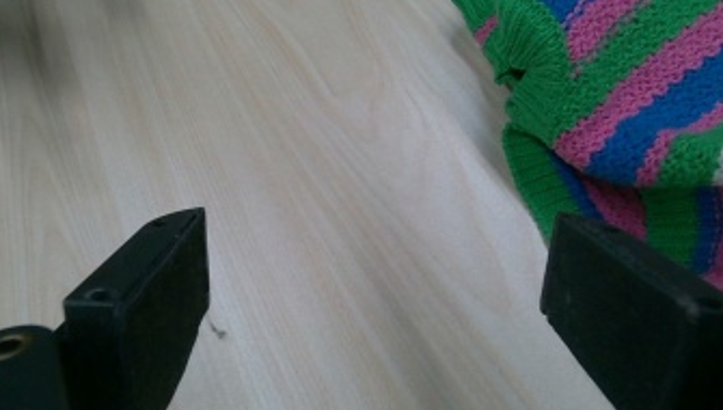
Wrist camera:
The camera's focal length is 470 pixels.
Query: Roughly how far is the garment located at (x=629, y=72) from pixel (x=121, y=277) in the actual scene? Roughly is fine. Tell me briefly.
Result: The Euclidean distance from the garment located at (x=629, y=72) to pixel (x=121, y=277) measures 17 centimetres.
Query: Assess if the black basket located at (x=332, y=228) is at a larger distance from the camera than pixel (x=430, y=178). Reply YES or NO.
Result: This photo doesn't show any black basket.
